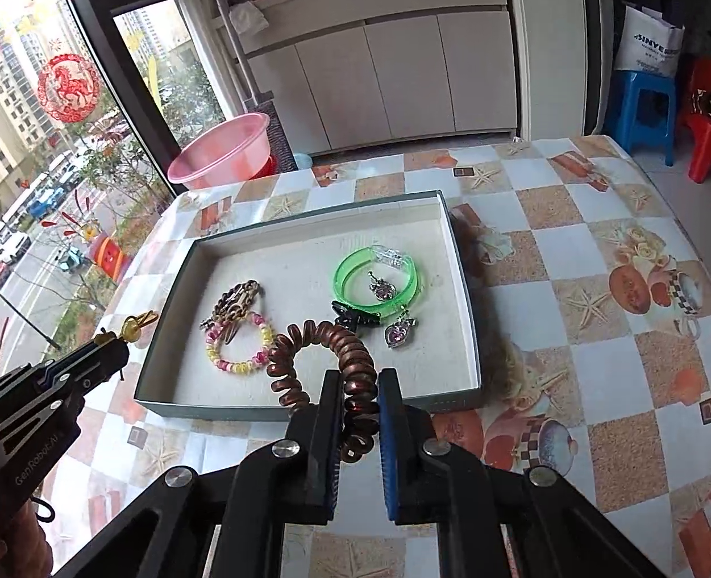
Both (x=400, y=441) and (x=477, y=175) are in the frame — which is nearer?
(x=400, y=441)

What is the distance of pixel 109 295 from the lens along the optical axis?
883 millimetres

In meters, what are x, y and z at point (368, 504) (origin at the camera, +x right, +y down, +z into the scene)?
(0.008, 0.143, 0.200)

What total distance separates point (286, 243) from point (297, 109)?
1.263 meters

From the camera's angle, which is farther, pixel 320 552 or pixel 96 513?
pixel 96 513

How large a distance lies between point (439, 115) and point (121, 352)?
4.938 ft

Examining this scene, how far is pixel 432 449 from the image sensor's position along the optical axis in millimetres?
76

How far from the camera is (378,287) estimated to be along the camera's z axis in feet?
0.994

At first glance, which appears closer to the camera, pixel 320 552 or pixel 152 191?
pixel 320 552

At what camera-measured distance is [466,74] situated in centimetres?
117.4

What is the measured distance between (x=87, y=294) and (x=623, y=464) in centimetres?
116.2

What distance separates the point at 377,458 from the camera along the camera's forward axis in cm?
22.0

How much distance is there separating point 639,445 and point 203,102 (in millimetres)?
1747

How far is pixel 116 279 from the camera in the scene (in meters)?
0.906

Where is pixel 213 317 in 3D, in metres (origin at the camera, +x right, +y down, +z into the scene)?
(-0.138, 0.027, 0.321)

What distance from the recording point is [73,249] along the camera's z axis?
75.2 centimetres

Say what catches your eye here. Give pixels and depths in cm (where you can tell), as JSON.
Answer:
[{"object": "green bracelet", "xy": [378, 274]}, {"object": "brown spiral hair tie", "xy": [342, 352]}, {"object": "desk", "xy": [623, 416], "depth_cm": 18.2}]

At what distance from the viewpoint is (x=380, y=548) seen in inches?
7.00
